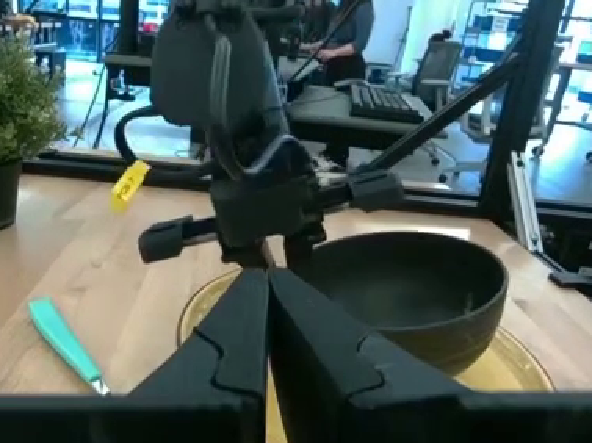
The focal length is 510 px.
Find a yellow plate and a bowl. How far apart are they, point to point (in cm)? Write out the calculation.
Yellow plate: at (508, 371), depth ≈ 37.8 cm
Bowl: at (414, 280), depth ≈ 41.5 cm
Offset in the image plane ≈ 8.5 cm
Depth offset = 41.5 - 37.8 = 3.7 cm
Distance = sqrt(offset in the image plane^2 + depth offset^2) = sqrt(8.5^2 + 3.7^2) = 9.3 cm
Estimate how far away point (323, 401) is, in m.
0.066
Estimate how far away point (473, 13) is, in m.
3.883
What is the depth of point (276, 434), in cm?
30.6
